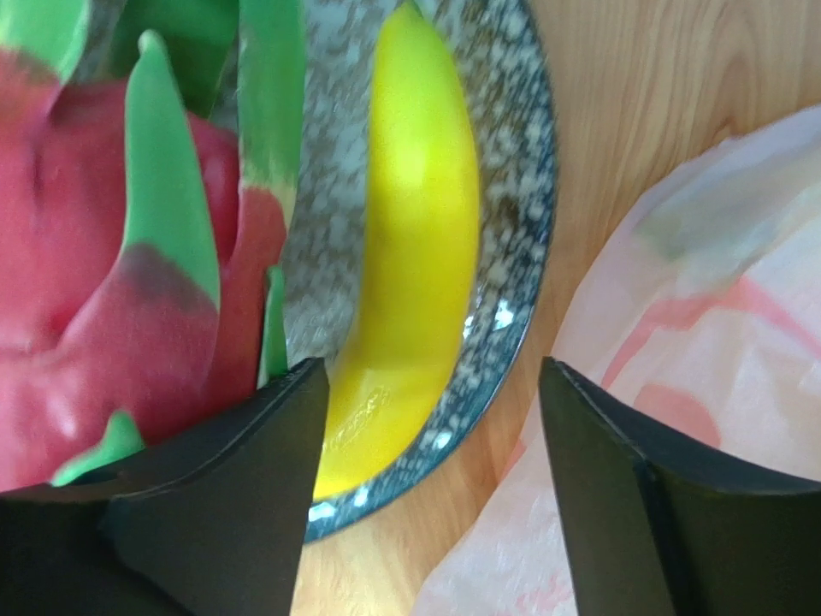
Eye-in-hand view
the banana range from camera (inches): 5.4
